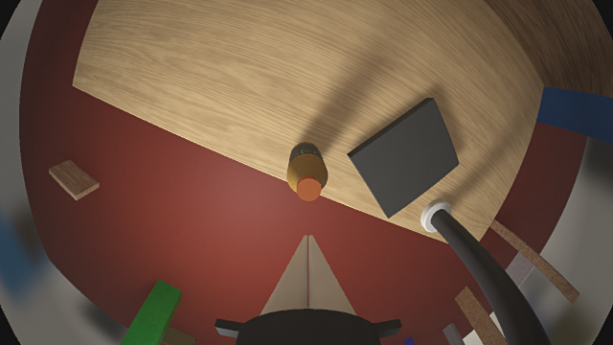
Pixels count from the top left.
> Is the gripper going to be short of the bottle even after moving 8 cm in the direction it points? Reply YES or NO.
YES
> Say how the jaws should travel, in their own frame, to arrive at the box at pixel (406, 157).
Right by 19.4 cm, then up by 1.5 cm, then forward by 23.1 cm
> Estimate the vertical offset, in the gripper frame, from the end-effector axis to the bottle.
Up by 2.4 cm
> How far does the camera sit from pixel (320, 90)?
36.3 cm
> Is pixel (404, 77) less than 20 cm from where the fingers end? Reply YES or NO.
NO
